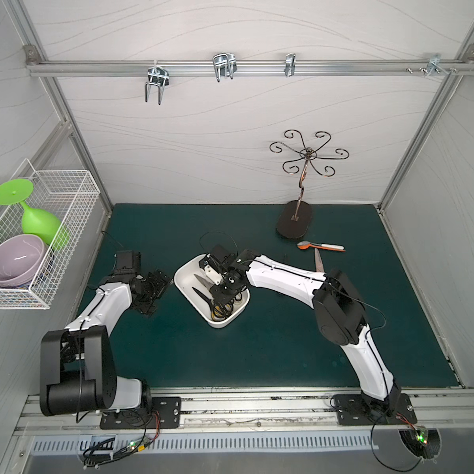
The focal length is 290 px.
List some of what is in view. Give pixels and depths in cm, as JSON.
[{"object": "white wire basket", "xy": [36, 230], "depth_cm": 64.7}, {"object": "aluminium base rail", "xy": [204, 411], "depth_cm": 76.7}, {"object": "green plastic goblet", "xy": [50, 228], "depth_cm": 64.2}, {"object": "brown metal hook stand", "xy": [289, 224], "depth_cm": 117.1}, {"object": "white vented cable duct", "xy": [57, 443], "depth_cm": 71.6}]
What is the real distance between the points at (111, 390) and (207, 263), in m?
0.38
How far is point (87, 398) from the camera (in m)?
0.43
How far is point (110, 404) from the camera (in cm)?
44.8
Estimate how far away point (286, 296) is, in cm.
63.3
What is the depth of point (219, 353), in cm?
88.9
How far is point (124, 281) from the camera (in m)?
0.64
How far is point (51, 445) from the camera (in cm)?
71.3
